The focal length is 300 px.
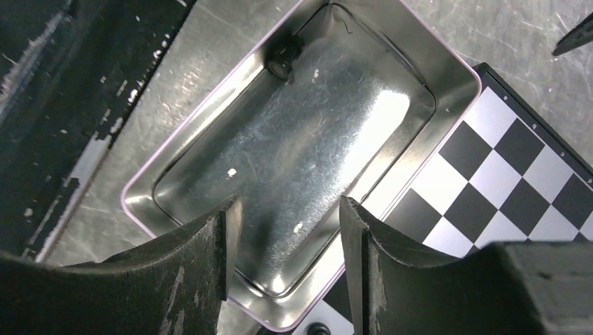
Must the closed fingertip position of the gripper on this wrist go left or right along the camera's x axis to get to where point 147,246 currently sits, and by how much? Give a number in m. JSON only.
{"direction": "left", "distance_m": 0.038}

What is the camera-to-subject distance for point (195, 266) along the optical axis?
0.273 feet

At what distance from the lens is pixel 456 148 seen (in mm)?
215

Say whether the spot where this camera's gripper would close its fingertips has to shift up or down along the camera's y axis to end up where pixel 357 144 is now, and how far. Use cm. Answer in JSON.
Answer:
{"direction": "up", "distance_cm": 3.4}

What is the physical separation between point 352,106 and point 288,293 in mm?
138

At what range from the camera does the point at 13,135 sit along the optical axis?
18.5 centimetres

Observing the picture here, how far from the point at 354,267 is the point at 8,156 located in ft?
0.713

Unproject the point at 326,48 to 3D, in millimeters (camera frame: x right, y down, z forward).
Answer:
(18, -85, 218)

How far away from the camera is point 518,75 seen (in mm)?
243

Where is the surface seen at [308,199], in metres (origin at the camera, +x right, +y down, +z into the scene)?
(0.005, 0.024, 0.211)

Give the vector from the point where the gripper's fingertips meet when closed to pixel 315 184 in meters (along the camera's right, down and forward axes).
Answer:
(0.015, -0.006, 0.063)

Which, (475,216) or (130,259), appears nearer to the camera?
(130,259)

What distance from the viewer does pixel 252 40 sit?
0.695 ft

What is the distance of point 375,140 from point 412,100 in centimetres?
4.3

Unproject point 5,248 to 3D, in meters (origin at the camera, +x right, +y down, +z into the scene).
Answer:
(-0.180, 0.050, 0.183)

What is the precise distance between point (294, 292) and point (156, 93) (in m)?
0.163

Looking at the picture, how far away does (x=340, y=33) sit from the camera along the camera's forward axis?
0.724 feet

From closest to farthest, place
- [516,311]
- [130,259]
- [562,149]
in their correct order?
[516,311] → [130,259] → [562,149]

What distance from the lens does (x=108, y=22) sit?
19.5 centimetres

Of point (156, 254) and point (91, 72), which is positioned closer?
point (156, 254)

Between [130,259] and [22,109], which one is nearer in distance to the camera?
[130,259]

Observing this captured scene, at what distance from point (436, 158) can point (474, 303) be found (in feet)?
0.620

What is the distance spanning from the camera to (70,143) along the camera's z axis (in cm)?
19.0

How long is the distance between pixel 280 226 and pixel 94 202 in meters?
0.121

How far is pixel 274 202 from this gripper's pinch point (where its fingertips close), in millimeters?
60

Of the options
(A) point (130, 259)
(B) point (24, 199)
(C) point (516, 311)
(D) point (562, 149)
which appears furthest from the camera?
(D) point (562, 149)

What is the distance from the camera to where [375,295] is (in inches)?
2.96
